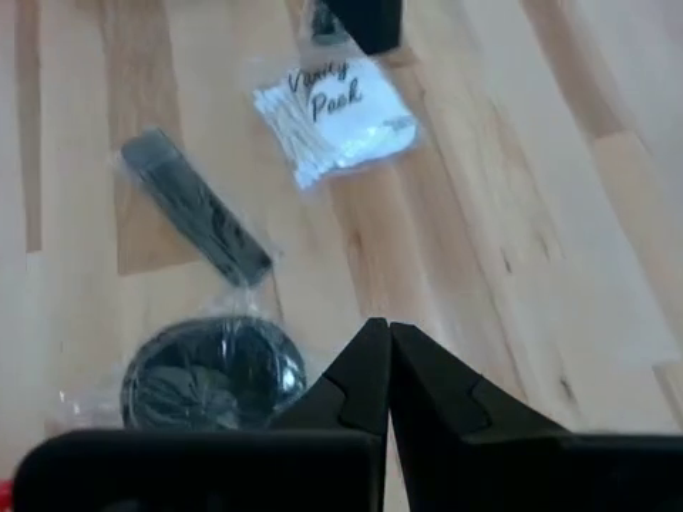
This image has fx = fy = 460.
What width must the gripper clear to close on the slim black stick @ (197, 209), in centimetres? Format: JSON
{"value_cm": 3.1}
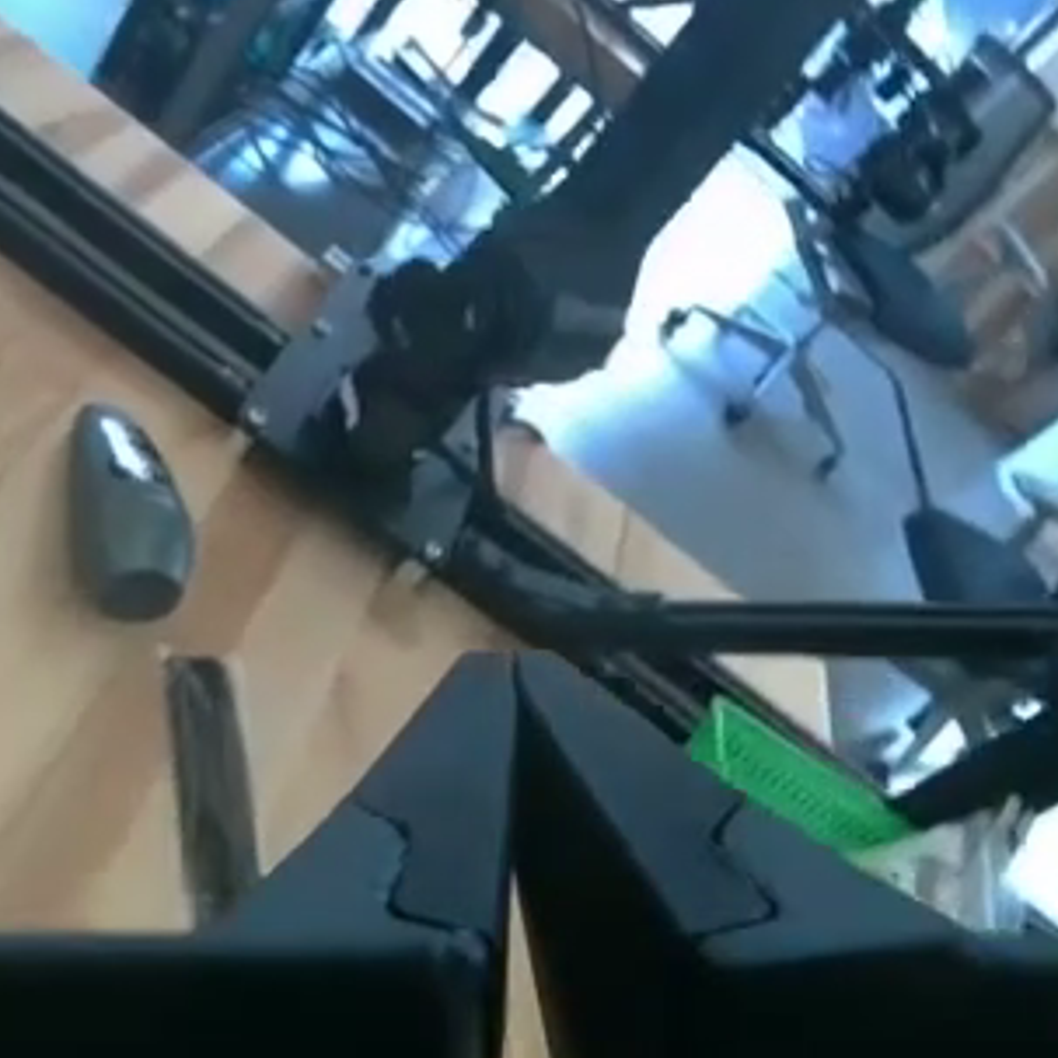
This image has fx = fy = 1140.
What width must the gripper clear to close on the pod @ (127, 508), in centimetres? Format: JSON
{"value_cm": 4.8}
